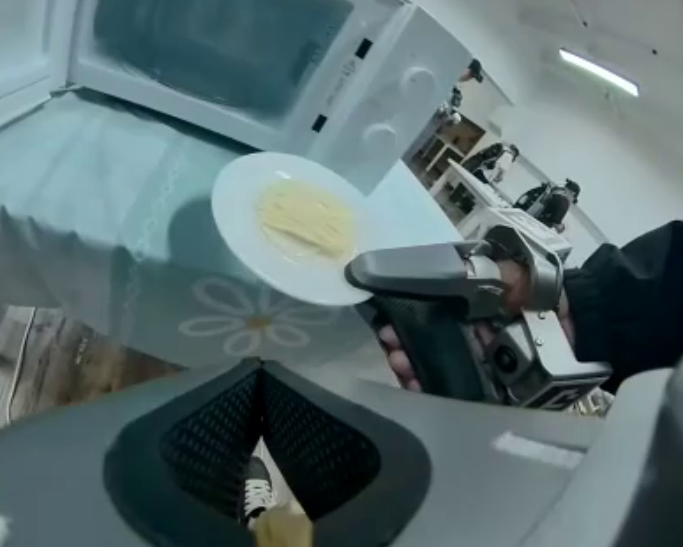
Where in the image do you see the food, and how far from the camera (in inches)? <306, 216>, 8.2 inches
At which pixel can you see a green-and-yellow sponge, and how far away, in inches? No green-and-yellow sponge visible
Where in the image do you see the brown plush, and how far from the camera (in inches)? Not in this picture
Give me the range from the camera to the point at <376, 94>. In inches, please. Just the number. 10.3
